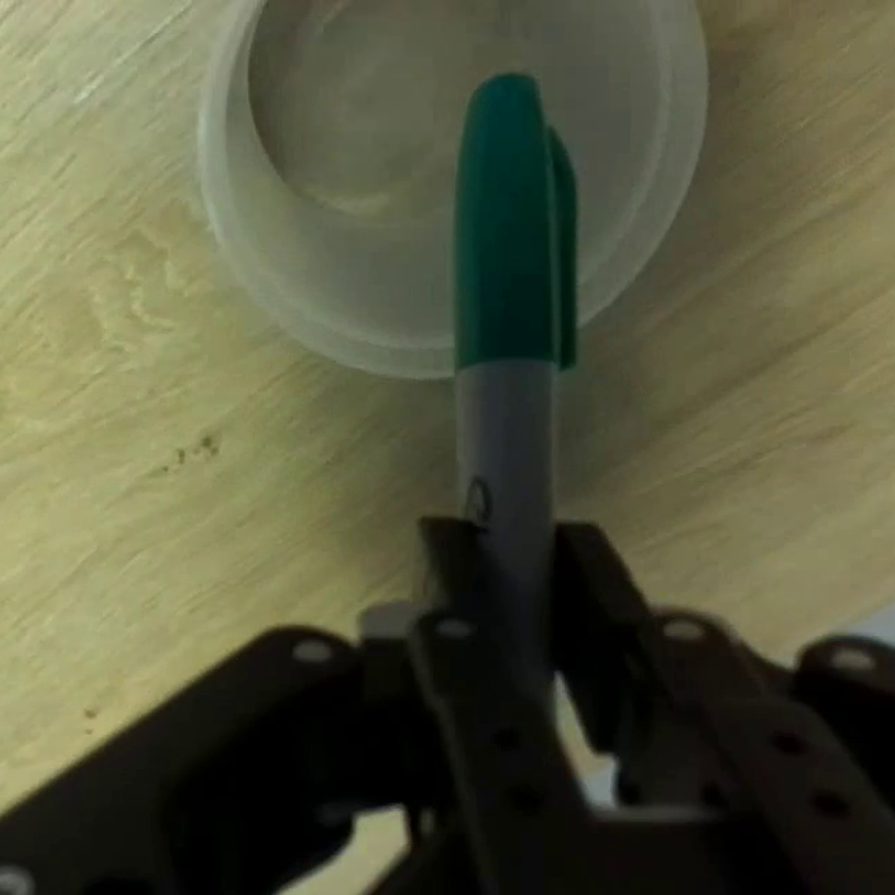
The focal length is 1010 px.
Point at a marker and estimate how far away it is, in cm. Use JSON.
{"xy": [517, 180], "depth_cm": 16.9}
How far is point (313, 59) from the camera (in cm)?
29.0
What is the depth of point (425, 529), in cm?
16.3
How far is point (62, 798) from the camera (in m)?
0.094
